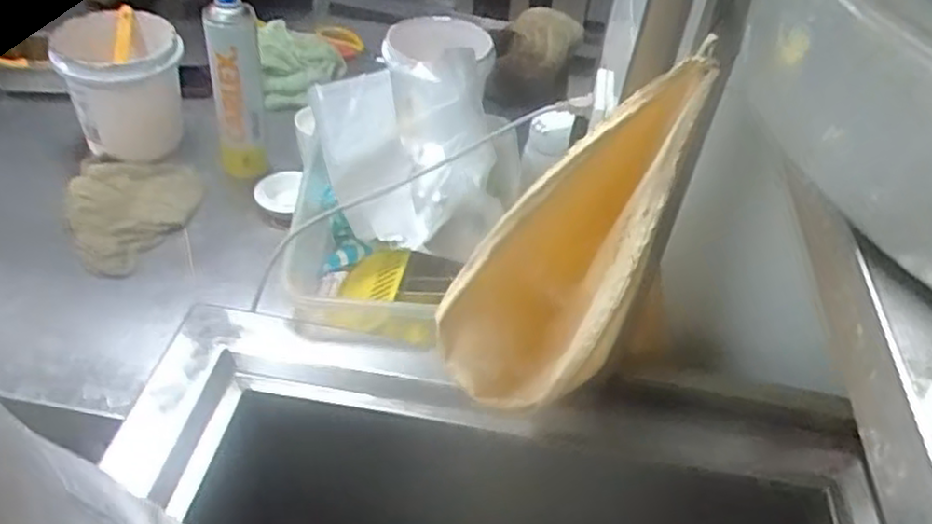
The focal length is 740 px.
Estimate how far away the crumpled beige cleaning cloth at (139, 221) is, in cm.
91.1
